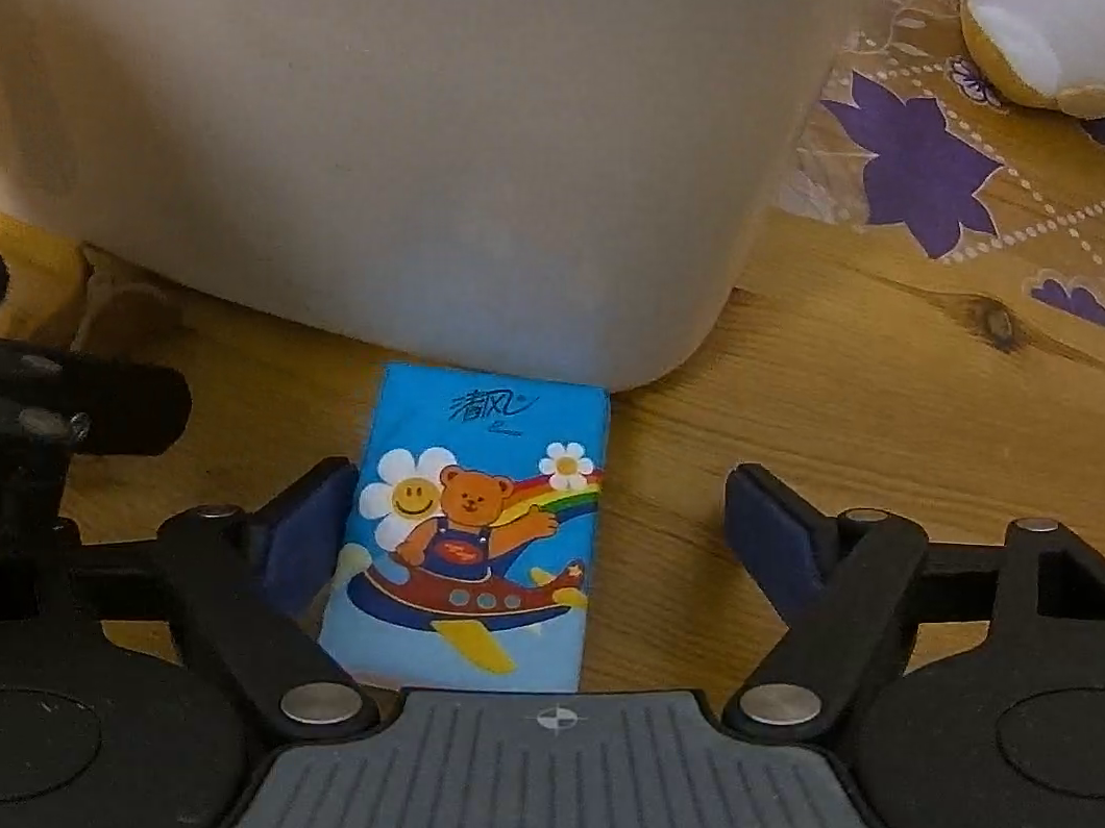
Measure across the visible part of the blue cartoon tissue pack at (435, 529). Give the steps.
True span ≈ 4.1 cm
Endpoints: (349, 519), (592, 550)
Span in the image = √((592 − 349)² + (550 − 519)²) = 245 px
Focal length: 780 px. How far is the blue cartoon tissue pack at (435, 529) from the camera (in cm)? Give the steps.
Depth = focal length × true span ÷ span in the image = 780 × 4.1 ÷ 245 = 13.1 cm
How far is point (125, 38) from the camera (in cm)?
10.0
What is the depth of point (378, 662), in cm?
11.1
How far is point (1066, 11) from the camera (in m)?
0.21
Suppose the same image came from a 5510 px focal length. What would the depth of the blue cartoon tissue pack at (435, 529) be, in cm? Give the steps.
Depth = focal length × true span ÷ span in the image = 5510 × 4.1 ÷ 245 = 92.2 cm
